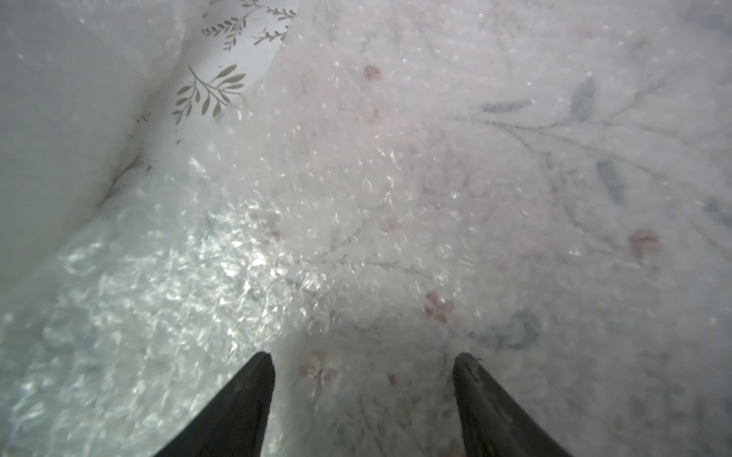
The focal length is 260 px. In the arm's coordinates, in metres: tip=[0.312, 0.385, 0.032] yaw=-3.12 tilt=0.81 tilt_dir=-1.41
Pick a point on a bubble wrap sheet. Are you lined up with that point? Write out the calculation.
Bubble wrap sheet: pixel (463, 179)
Where the gripper would land if lowered vertically: (367, 365)
Gap right in the image ≈ 0.046 m
Gap up in the image ≈ 0.075 m
Image right, in the arm's axes = (cos(yaw), sin(yaw)) = (cos(-3.12), sin(-3.12)) = (-1.000, -0.022)
Image up, in the arm's axes = (-sin(yaw), cos(yaw)) = (0.022, -1.000)
Move = gap right × image right + gap up × image up = 0.046 × (-1.000, -0.022) + 0.075 × (0.022, -1.000) = (-0.044, -0.076) m
Target = tip + move = (0.312, 0.385) + (-0.044, -0.076) = (0.268, 0.309) m
Distance to move = √((-0.044)² + (-0.076)²) = 0.088 m
Lined up (within 0.02 m)? 0.088 ≥ 0.02, so no
